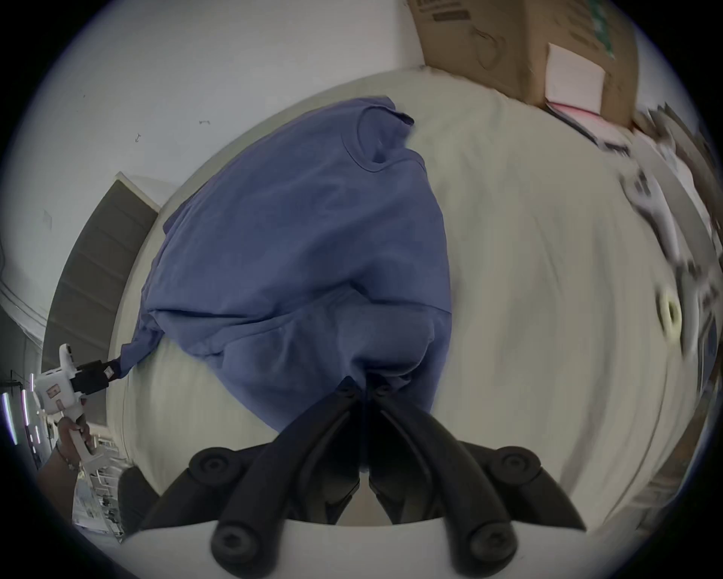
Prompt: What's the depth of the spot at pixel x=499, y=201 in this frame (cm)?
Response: 14.8 cm.

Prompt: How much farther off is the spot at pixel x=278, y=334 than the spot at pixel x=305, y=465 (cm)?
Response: 10.6 cm.

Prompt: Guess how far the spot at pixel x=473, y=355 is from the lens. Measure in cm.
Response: 11.1 cm.

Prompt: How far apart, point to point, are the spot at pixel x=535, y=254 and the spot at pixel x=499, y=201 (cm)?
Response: 5.8 cm.

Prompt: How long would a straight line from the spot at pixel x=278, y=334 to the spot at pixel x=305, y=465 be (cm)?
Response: 11.7 cm.

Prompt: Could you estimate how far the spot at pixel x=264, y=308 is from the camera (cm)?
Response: 16.3 cm.

